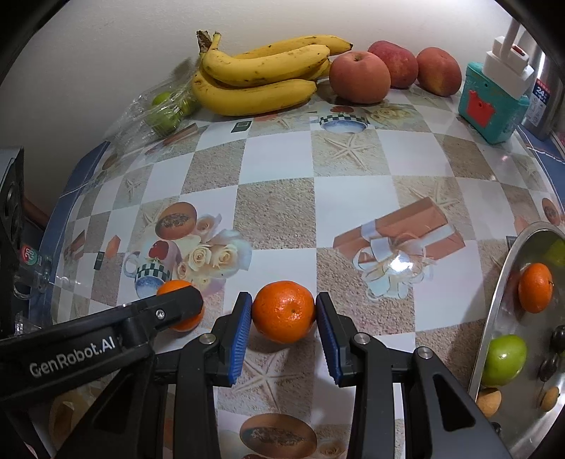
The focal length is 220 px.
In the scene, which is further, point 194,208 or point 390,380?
point 194,208

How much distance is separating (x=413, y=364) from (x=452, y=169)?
18.0 centimetres

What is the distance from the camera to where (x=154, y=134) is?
11.18 inches

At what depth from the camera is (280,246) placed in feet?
0.51

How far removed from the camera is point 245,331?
9.8 cm

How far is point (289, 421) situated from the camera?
106 millimetres

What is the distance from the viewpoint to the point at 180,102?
0.771 ft

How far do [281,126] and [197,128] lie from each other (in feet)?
0.42

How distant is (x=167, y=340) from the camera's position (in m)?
0.15

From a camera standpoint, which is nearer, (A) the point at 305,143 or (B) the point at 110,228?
(A) the point at 305,143

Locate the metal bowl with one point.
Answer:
[498,294]

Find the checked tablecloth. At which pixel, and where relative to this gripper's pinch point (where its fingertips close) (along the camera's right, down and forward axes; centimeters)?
(275,208), offset (-0.5, -6.3, 4.0)

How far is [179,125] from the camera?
271mm

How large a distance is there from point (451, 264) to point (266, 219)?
0.15m

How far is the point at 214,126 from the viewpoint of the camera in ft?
0.80

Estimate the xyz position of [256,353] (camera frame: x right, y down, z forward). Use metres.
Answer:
(-0.017, 0.074, 0.131)

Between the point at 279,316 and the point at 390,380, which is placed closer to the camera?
the point at 390,380

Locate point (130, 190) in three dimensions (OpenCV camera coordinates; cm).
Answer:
(-20.3, -7.1, 23.3)

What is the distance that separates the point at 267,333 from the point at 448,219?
0.16 m

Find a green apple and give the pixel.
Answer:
(503, 360)
